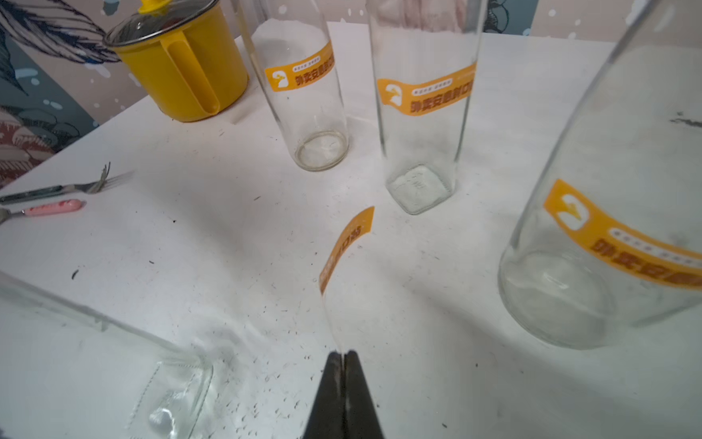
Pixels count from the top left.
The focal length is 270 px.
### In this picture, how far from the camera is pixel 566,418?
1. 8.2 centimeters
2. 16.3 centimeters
2

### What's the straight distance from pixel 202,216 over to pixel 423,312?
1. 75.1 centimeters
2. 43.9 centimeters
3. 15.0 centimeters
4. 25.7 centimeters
4

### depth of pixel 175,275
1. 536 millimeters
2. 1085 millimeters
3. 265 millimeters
3

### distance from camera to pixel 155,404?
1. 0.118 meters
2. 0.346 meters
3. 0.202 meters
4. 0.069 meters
3

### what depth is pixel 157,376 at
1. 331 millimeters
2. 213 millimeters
2

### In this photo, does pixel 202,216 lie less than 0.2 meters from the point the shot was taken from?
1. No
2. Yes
1

